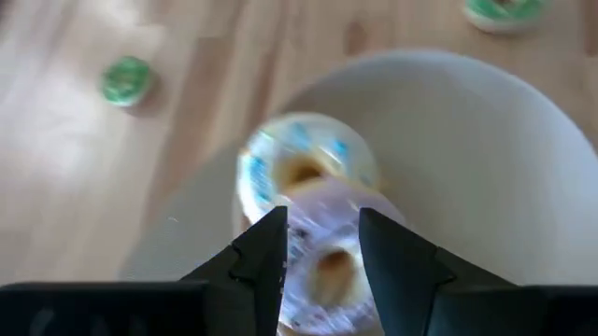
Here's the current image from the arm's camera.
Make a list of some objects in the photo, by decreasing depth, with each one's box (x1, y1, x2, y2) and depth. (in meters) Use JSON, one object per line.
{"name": "green and white cupcake", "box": [101, 56, 154, 106], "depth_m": 0.268}
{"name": "white plate", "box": [124, 51, 598, 284], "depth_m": 0.190}
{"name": "white frosted donut", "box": [237, 113, 379, 224], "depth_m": 0.175}
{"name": "white frosted donut", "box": [279, 178, 405, 335], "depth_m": 0.145}

